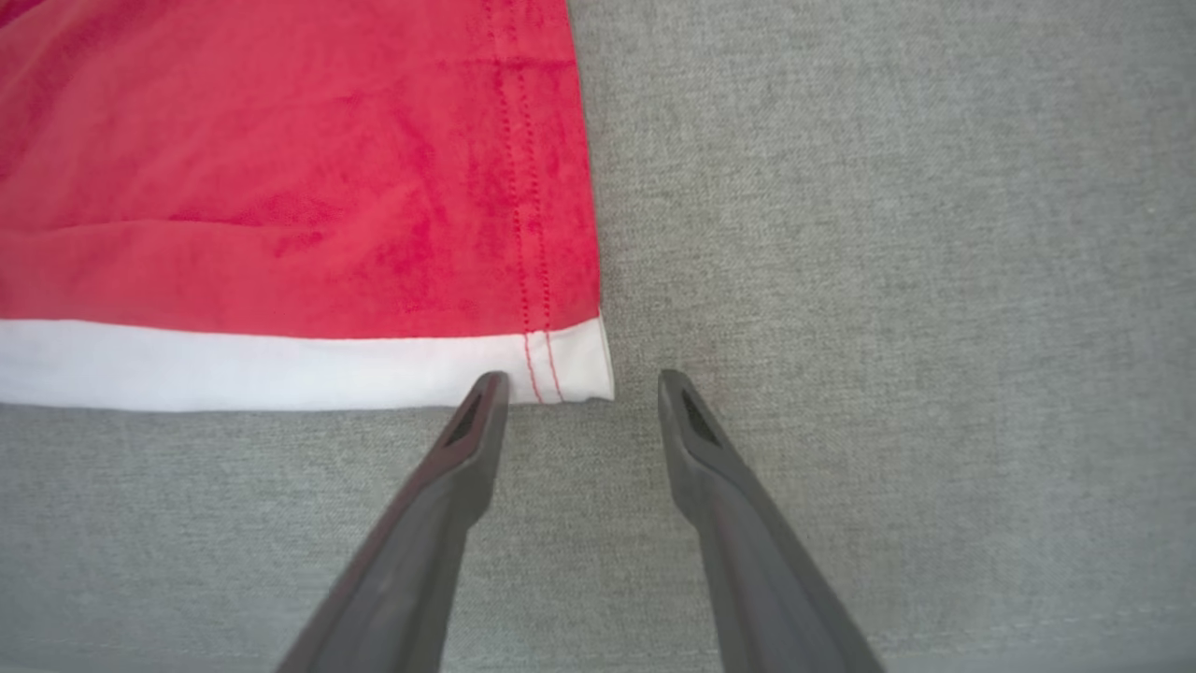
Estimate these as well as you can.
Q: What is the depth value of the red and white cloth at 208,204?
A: About 118 mm
